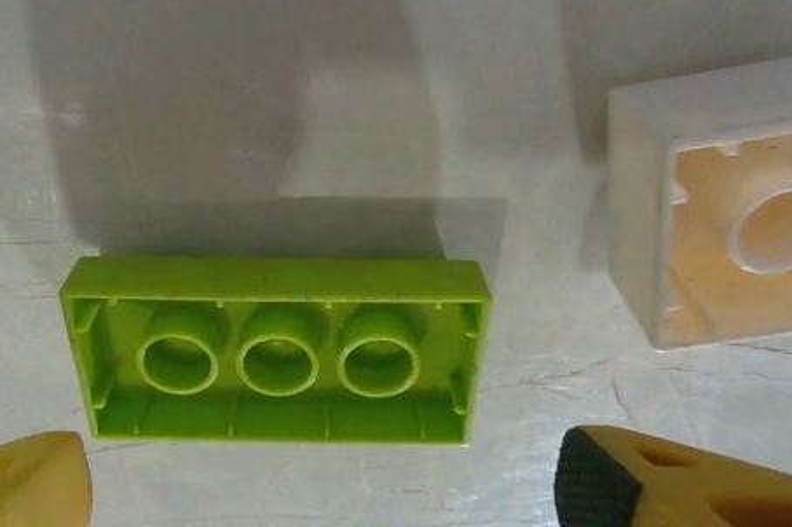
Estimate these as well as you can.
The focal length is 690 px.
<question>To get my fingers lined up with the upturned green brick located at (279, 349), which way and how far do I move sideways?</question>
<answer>Left 0.007 m.</answer>
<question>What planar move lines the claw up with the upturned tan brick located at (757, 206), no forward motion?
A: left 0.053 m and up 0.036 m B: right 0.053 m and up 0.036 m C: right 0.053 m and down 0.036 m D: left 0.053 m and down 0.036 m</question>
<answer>B: right 0.053 m and up 0.036 m</answer>
